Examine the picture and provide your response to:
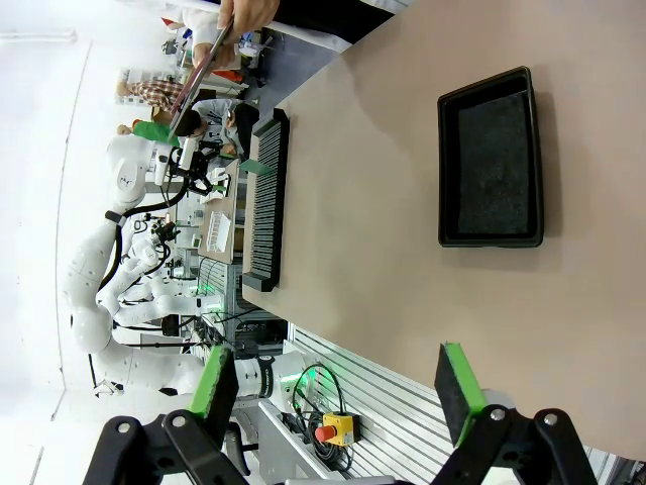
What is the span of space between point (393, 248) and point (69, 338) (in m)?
5.38

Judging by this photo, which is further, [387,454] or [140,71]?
[140,71]

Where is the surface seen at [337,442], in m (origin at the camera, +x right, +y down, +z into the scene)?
(0.028, 0.470, 0.802)

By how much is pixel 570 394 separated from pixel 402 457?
524 mm

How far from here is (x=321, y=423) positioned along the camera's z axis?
95.8 centimetres

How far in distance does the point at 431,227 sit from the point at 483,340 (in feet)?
0.54

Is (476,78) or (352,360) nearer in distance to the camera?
(476,78)

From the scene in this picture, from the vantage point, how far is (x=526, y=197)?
0.33m

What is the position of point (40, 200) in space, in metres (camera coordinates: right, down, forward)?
(-3.934, -0.677, 3.872)

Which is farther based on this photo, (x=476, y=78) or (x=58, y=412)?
(x=58, y=412)

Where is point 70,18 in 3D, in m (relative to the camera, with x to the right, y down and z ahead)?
(-3.946, -3.559, 3.732)

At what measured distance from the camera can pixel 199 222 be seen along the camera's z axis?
9.844ft

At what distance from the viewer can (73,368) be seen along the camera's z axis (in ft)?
13.68

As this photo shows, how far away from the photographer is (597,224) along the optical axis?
27.1cm

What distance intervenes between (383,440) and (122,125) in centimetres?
527.9

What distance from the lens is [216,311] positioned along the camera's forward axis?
2051 millimetres

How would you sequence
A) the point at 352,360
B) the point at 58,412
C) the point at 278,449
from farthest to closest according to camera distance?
the point at 58,412, the point at 278,449, the point at 352,360

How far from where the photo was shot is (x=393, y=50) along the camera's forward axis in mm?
544

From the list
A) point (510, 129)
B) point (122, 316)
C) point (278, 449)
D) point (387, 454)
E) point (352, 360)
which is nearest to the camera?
point (510, 129)

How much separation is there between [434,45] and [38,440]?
5049mm

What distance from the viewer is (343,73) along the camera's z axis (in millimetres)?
686

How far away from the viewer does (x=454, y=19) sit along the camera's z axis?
41.9cm

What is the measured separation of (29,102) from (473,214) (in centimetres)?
585.4
